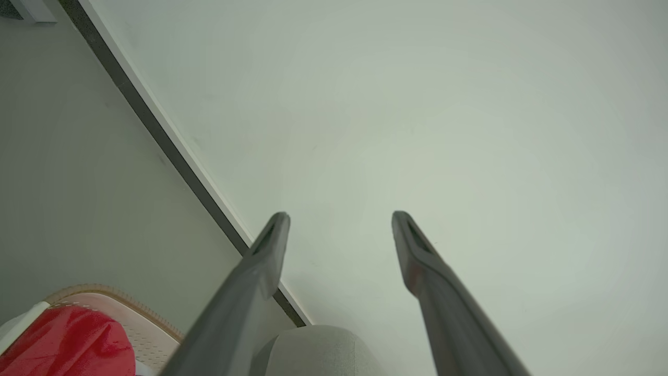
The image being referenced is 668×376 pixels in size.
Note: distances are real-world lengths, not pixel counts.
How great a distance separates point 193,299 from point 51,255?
11.65 inches

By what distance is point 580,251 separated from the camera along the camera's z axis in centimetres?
74.5

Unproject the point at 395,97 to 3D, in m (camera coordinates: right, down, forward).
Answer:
(0.138, -0.227, 0.566)

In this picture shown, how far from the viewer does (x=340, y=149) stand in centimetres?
62.9

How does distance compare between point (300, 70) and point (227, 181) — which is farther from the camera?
point (227, 181)

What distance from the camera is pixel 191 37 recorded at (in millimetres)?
522

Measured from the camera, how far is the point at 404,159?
0.634 metres

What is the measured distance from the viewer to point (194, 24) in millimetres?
510

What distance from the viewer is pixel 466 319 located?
61 mm

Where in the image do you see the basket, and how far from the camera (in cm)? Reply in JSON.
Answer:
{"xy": [133, 313], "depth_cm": 34.5}

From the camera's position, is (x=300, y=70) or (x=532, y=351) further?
(x=532, y=351)

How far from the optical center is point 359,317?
0.941 metres

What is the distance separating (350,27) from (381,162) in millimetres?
302

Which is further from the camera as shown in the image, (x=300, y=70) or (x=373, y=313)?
(x=373, y=313)

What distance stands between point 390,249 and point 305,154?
1.271ft

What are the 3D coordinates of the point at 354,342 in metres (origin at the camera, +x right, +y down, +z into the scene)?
(0.051, 0.368, 0.647)

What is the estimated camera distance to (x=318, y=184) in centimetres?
68.1

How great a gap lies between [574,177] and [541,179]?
0.275 ft
